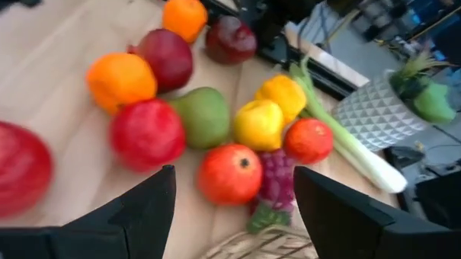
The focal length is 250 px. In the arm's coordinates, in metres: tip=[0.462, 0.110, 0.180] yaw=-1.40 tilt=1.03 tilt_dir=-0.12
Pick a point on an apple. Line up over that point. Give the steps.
Apple: pixel (8, 169)
Going straight down, the gripper lands at: (145, 246)
Offset right in the picture ≈ -0.119 m
Offset up in the picture ≈ 0.031 m
Picture right, in the arm's axes = (cos(yaw), sin(yaw)) = (cos(-1.40), sin(-1.40)) = (0.170, -0.985)
Picture up, in the arm's axes = (-sin(yaw), cos(yaw)) = (0.985, 0.170)
Move = offset right × picture right + offset up × picture up = -0.119 × (0.170, -0.985) + 0.031 × (0.985, 0.170) = (0.010, 0.122) m
New position = tip + move = (0.462, 0.110) + (0.010, 0.122) = (0.472, 0.232) m
Distance to move = √(0.010² + 0.122²) = 0.122 m
Already lined up (within 0.02 m)? 0.122 ≥ 0.02, so no
